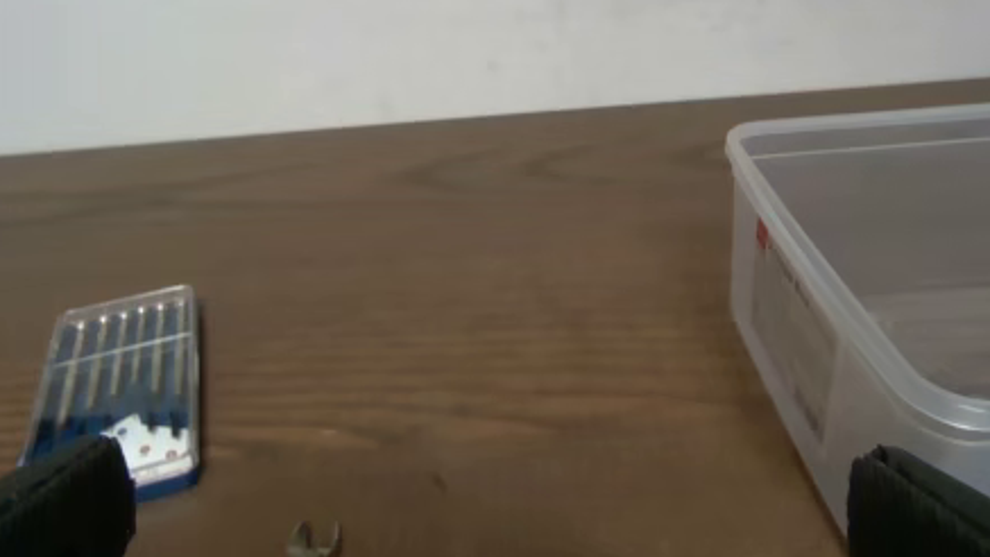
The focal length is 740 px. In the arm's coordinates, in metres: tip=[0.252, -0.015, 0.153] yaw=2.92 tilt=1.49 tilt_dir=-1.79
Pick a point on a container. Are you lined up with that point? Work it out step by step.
Container: pixel (973, 241)
Where the gripper would land if it went straight down: below the image
Error right in the image ≈ 0.233 m
Error up in the image ≈ 0.246 m
Image right, in the arm's axes = (cos(yaw), sin(yaw)) = (cos(2.92), sin(2.92)) = (-0.976, 0.220)
Image up, in the arm's axes = (-sin(yaw), cos(yaw)) = (-0.220, -0.976)
Move = error right · image right + error up · image up = 0.233 · (-0.976, 0.220) + 0.246 · (-0.220, -0.976) = (-0.282, -0.189) m
Goal = tip + move = (0.252, -0.015) + (-0.282, -0.189) = (-0.030, -0.204) m
Length of the move = √((-0.282)² + (-0.189)²) = 0.339 m
Lined up (within 0.02 m)? 0.339 ≥ 0.02, so no
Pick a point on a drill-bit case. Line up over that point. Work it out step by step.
Drill-bit case: pixel (121, 365)
Where the gripper would land if it went straight down: below the image
Error right in the image ≈ -0.194 m
Error up in the image ≈ 0.210 m
Image right, in the arm's axes = (cos(yaw), sin(yaw)) = (cos(2.92), sin(2.92)) = (-0.976, 0.220)
Image up, in the arm's axes = (-sin(yaw), cos(yaw)) = (-0.220, -0.976)
Move = error right · image right + error up · image up = -0.194 · (-0.976, 0.220) + 0.210 · (-0.220, -0.976) = (0.143, -0.248) m
Goal = tip + move = (0.252, -0.015) + (0.143, -0.248) = (0.395, -0.263) m
Length of the move = √(0.143² + (-0.248)²) = 0.286 m
Lined up before moving (within 0.02 m)? 0.286 ≥ 0.02, so no
